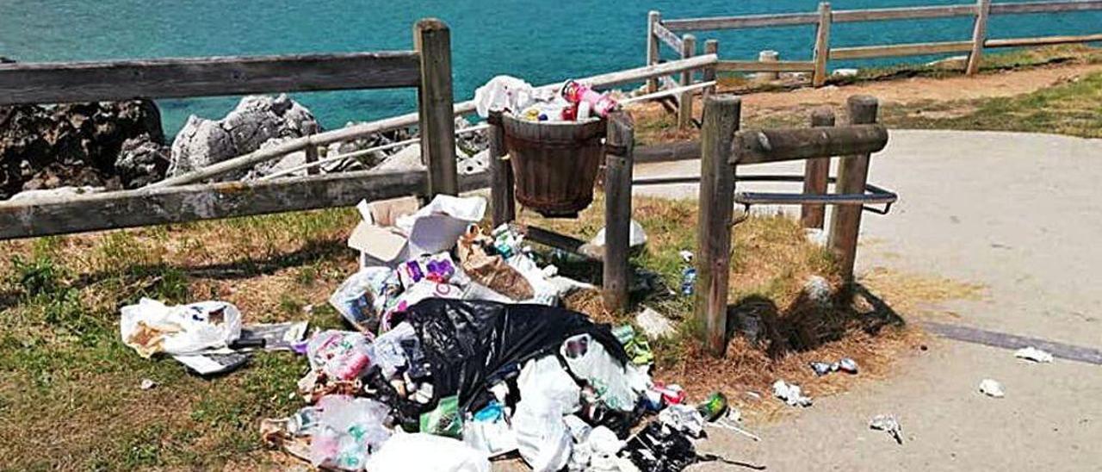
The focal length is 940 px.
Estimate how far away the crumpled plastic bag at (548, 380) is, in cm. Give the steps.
Opposite edges: (517, 388), (580, 388)
Actual size ≈ 26.1 cm
Size in the image = 580 − 517 = 63 px
Depth = focal length × actual size / size in the image = 940 × 26.1 / 63 = 389.4 cm
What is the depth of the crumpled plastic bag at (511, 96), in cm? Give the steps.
Opposite edges: (472, 101), (550, 93)
Actual size ≈ 40.1 cm
Size in the image = √((550 − 472)² + (101 − 93)²) = 78 px
Depth = focal length × actual size / size in the image = 940 × 40.1 / 78 = 483.3 cm
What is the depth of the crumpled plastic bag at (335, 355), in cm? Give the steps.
Opposite edges: (305, 354), (372, 354)
Actual size ≈ 29.8 cm
Size in the image = 372 − 305 = 67 px
Depth = focal length × actual size / size in the image = 940 × 29.8 / 67 = 418.1 cm
